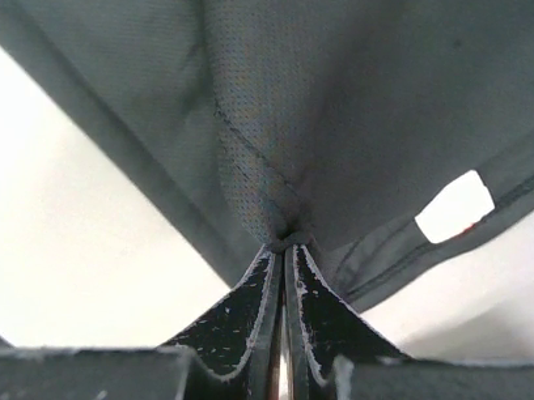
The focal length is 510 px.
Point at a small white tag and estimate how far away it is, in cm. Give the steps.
Pixel: (454, 207)
Endpoints: (421, 231), (485, 187)
Size in pixels = sqrt((485 - 421)**2 + (231 - 187)**2) = 78 px
True size ~ 3.2 cm
Distance = focal length * true size / size in pixels = 510 * 3.2 / 78 = 20.9 cm
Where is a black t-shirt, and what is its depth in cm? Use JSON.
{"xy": [337, 24], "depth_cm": 17.7}
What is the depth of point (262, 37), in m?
0.162
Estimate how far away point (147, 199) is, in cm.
23.4
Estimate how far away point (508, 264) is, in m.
0.231
